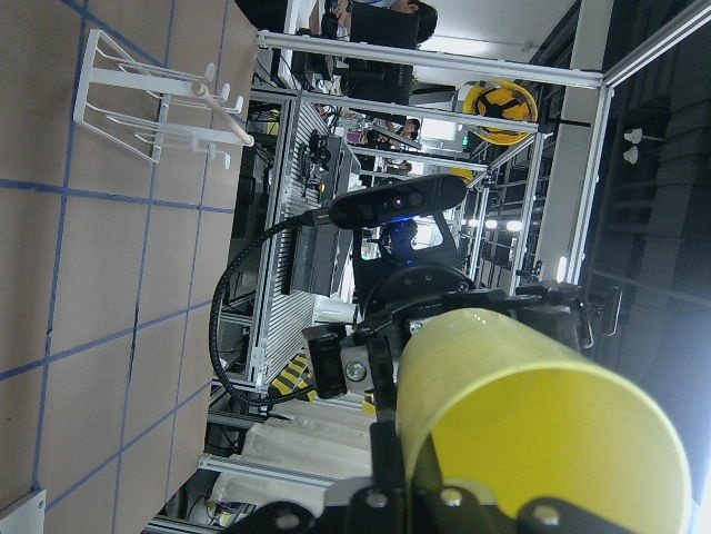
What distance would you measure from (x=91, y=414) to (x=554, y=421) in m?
0.867

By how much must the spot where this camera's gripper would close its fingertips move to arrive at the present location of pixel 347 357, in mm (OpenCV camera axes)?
(-18, -18, 70)

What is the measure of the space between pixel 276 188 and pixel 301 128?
0.900 feet

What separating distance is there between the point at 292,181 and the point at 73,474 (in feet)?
4.696

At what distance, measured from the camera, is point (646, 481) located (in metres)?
0.154

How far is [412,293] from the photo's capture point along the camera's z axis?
29.9 centimetres

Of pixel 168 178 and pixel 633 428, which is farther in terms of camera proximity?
pixel 168 178

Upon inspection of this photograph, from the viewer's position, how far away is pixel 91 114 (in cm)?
73.4

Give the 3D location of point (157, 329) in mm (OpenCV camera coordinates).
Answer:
(-411, 124, 1053)

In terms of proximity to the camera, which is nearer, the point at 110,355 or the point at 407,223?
the point at 407,223

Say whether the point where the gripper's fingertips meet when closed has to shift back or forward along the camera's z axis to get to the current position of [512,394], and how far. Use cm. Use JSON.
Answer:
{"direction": "forward", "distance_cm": 4.9}

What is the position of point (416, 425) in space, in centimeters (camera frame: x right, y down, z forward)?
(1.6, 4.3, 14.1)

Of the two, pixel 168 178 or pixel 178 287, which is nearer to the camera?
pixel 168 178

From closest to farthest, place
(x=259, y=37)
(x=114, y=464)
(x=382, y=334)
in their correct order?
(x=382, y=334)
(x=114, y=464)
(x=259, y=37)

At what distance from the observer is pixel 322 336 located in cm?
24.4

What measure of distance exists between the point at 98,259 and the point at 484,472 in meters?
0.769

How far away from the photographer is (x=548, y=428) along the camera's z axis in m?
0.193

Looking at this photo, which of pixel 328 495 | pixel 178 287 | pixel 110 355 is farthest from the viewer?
pixel 178 287

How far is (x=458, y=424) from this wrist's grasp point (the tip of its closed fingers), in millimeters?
61

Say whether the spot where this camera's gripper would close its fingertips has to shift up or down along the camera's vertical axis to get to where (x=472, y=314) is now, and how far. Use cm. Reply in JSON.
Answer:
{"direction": "up", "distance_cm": 4.0}

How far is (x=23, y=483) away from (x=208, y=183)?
701mm

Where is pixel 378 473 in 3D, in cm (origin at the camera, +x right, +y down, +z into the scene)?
(0.5, 5.0, 12.6)

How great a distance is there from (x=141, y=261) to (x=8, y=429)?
360 millimetres

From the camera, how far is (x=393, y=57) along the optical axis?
4.472ft

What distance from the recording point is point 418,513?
11.6 cm

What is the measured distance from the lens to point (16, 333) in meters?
0.658

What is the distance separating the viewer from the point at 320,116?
2398 millimetres
